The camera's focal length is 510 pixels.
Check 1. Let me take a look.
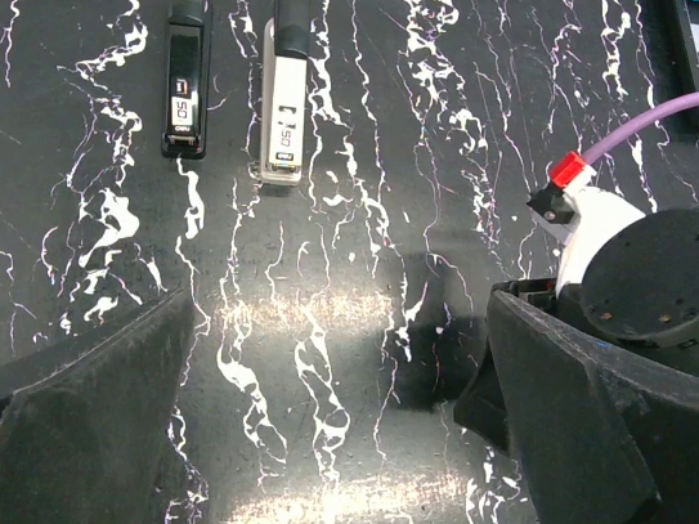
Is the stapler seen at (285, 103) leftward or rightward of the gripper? Easy: left.
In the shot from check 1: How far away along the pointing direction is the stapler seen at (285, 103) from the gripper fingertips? Looks like 0.234 meters.
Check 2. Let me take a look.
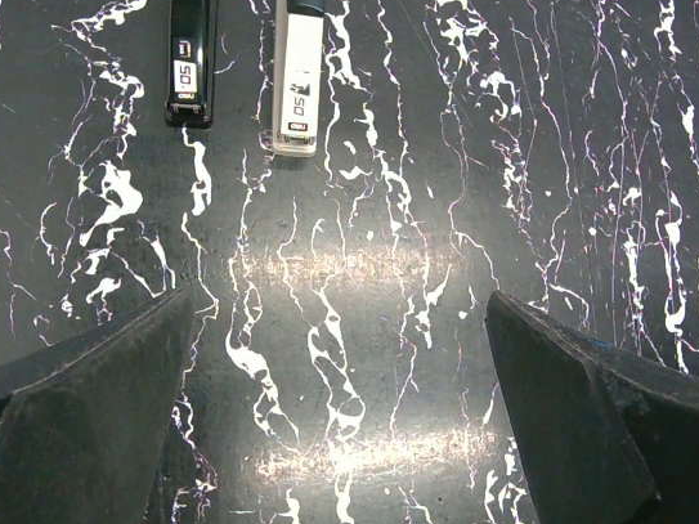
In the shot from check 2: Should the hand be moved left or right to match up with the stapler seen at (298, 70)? Looks like left.
